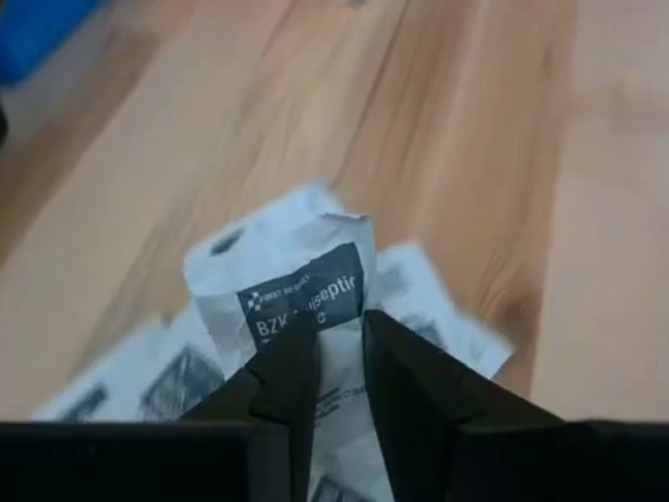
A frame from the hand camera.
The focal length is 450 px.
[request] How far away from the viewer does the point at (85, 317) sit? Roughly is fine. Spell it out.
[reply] Fourteen centimetres.
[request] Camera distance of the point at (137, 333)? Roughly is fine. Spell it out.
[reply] Fourteen centimetres.
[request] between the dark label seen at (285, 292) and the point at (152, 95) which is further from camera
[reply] The point at (152, 95).
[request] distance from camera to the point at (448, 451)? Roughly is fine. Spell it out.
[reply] Six centimetres.
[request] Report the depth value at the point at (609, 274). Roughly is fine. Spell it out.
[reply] Sixteen centimetres.
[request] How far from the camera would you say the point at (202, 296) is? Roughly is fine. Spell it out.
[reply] Eleven centimetres.
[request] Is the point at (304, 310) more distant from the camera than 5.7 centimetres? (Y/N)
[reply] Y.
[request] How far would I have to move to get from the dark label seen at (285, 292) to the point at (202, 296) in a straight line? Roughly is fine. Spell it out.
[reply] Two centimetres.
